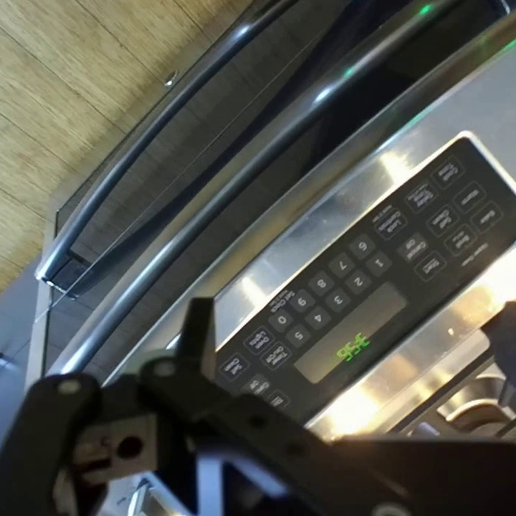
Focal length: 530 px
The true length of the display at pixel (343, 342), not its pixel size, is 9.0cm.
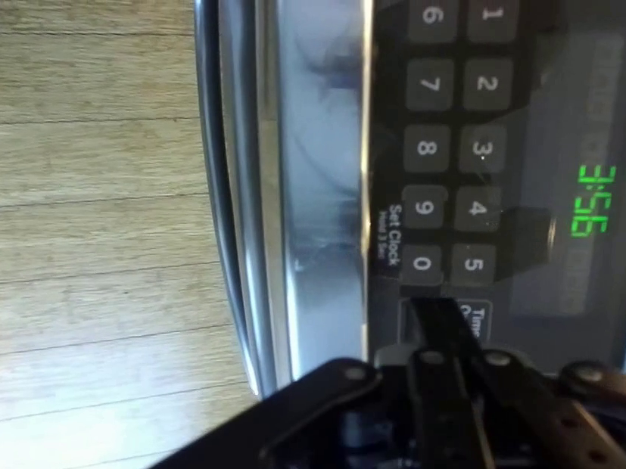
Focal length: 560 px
The true length of the green clock display, not its pixel size, is 2.3cm.
